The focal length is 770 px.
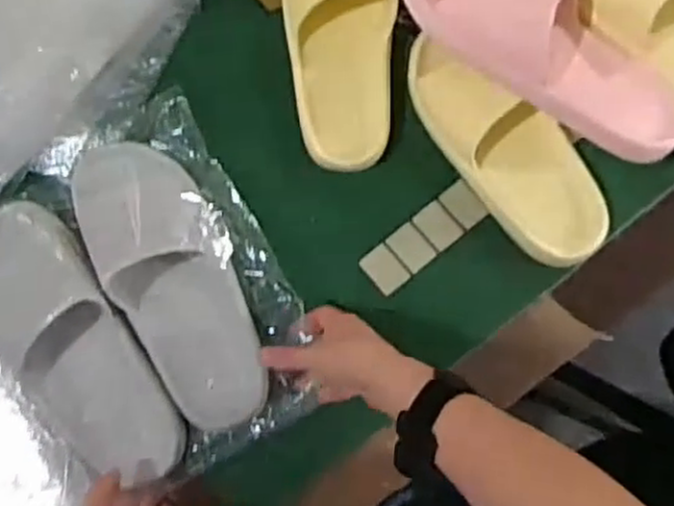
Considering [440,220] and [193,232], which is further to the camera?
[440,220]

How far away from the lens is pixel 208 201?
25.76 inches

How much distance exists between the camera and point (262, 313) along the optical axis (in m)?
0.661

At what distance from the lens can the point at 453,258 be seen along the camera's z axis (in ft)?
2.306

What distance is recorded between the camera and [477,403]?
503 mm

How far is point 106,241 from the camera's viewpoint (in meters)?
0.638

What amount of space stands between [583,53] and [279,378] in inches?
14.56

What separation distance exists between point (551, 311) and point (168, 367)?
34.0 centimetres

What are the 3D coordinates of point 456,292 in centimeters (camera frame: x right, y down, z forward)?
(10.3, 3.5, 70.1)

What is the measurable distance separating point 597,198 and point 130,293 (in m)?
0.408

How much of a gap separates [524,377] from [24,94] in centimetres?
53.9

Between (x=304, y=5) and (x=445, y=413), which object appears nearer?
(x=445, y=413)

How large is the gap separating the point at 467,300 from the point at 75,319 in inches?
13.51

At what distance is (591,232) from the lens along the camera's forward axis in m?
0.693

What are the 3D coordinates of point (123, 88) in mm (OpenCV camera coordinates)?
(-198, -153, 688)

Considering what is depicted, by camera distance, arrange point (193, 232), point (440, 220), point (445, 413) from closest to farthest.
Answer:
point (445, 413)
point (193, 232)
point (440, 220)

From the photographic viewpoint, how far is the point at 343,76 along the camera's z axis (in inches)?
27.02

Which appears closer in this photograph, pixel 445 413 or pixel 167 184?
pixel 445 413

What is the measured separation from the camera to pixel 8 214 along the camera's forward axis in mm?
656

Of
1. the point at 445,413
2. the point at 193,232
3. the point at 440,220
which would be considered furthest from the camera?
the point at 440,220

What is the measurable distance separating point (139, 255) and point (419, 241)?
0.822ft

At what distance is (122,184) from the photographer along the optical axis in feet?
2.148

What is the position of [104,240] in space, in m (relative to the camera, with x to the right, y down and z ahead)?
(-0.200, -0.010, 0.639)
